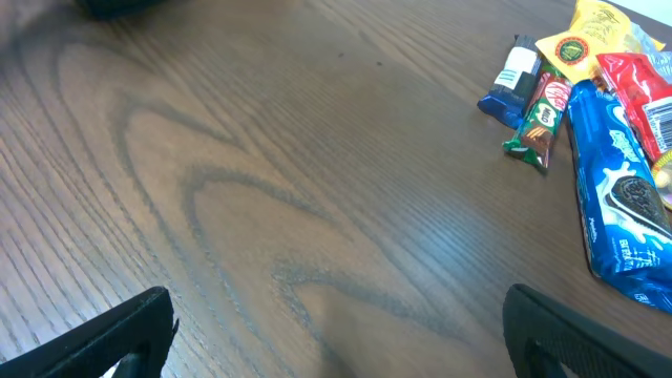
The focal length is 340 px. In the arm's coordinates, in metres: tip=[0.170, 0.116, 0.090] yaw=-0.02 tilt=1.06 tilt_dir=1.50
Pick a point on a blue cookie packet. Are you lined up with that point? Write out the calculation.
Blue cookie packet: pixel (620, 205)
Spot straight below the gripper: (315, 369)
Error right in the image ≈ 0.187 m
Error up in the image ≈ 0.090 m
Image right, in the arm's axes = (cos(yaw), sin(yaw)) = (cos(-0.02), sin(-0.02)) = (1.000, -0.020)
Image up, in the arm's axes = (-sin(yaw), cos(yaw)) = (0.020, 1.000)
Move = error right × image right + error up × image up = 0.187 × (1.000, -0.020) + 0.090 × (0.020, 1.000) = (0.189, 0.086) m
New position = tip + move = (0.170, 0.116) + (0.189, 0.086) = (0.359, 0.202) m
Distance to move = √(0.189² + 0.086²) = 0.208 m
Lined up (within 0.02 m)? 0.208 ≥ 0.02, so no
